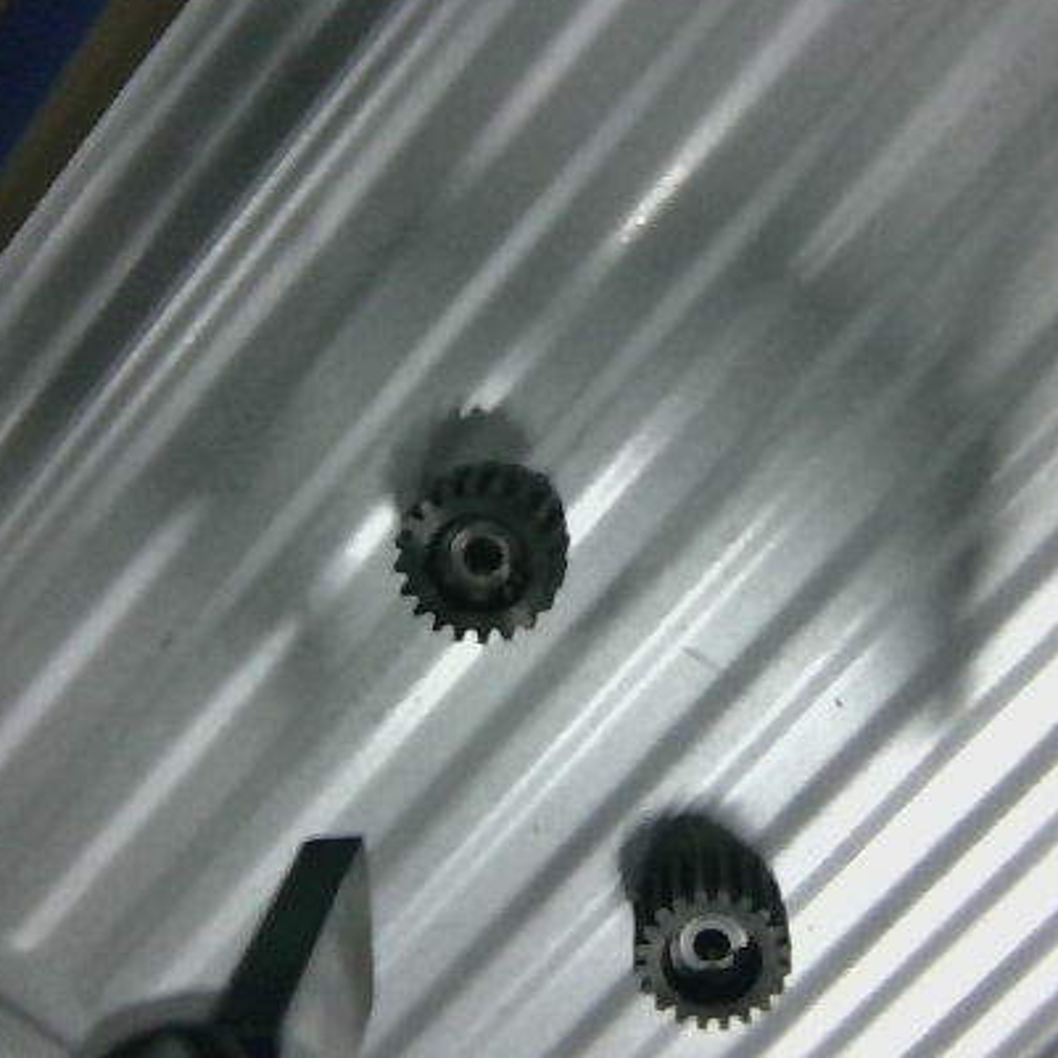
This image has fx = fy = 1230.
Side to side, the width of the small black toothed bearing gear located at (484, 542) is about 2 cm.
